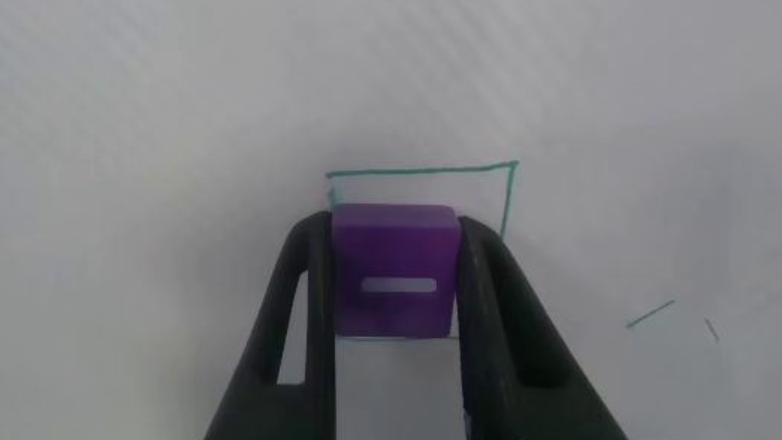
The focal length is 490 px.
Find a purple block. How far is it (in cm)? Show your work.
Position in the image: (395, 241)
Edge pixels: (394, 335), (397, 205)
Size in pixels = sqrt((397 - 394)^2 + (335 - 205)^2) = 130 px
True size ≈ 3.3 cm
Distance = focal length * true size / size in pixels = 490 * 3.3 / 130 = 12.4 cm
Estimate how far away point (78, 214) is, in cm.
12.7
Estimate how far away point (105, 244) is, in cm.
13.0
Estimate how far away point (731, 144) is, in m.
0.12
